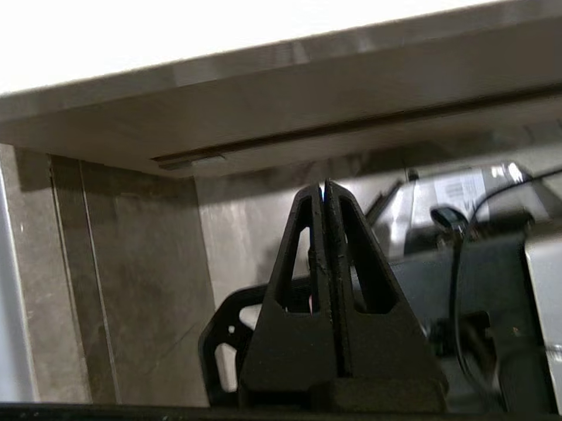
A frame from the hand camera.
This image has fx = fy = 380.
(1) Say the depth of the point at (284,36).
Options: 193 mm | 328 mm | 557 mm
Solution: 193 mm
(2) Depth reading at the point at (523,318)?
Options: 169 mm | 250 mm
Solution: 250 mm
(3) Pick the nearer of the point at (43,33) and the point at (463,300).
Options: the point at (463,300) | the point at (43,33)
Solution: the point at (43,33)
